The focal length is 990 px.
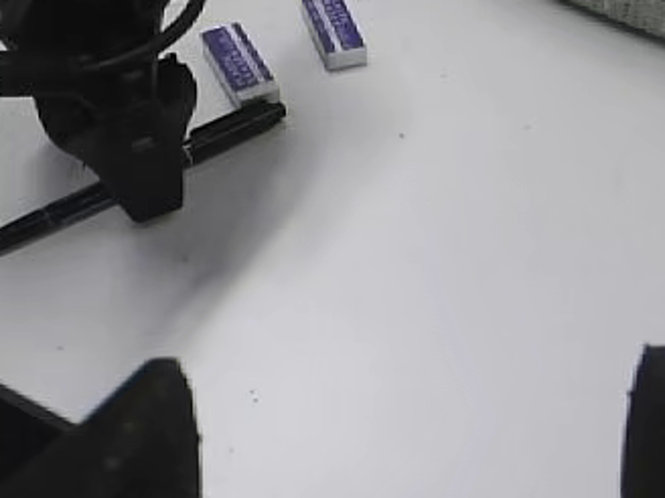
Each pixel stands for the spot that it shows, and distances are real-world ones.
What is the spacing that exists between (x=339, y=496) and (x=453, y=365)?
66mm

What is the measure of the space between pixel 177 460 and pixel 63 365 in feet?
0.927

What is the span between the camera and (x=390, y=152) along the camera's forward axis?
17.31 inches

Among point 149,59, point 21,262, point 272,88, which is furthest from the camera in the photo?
point 272,88

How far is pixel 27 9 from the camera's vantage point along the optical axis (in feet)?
1.091

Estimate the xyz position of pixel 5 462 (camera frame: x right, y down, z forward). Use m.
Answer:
(-0.360, 0.237, 1.158)

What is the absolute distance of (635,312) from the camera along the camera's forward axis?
1.279 ft

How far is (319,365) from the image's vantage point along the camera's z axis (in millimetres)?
378

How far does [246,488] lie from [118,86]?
14.7 cm

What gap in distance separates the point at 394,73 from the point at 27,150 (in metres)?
0.167

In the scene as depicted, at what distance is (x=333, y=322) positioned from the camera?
388 millimetres

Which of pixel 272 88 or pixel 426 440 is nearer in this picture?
pixel 426 440

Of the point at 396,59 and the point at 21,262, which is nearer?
the point at 21,262

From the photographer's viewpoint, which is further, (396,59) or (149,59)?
(396,59)

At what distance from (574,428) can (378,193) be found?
13.1cm

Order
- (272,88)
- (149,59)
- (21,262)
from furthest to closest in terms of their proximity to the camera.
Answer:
(272,88)
(21,262)
(149,59)

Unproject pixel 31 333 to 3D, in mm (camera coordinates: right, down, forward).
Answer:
(-112, 31, 388)

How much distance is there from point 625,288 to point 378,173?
11.7 cm

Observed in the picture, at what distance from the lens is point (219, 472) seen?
13.97 inches

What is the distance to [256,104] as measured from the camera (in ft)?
1.465

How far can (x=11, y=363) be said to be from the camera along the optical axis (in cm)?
38.1

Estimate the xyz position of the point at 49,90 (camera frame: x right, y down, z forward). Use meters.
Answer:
(-0.096, -0.055, 0.352)

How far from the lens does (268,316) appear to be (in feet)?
1.282
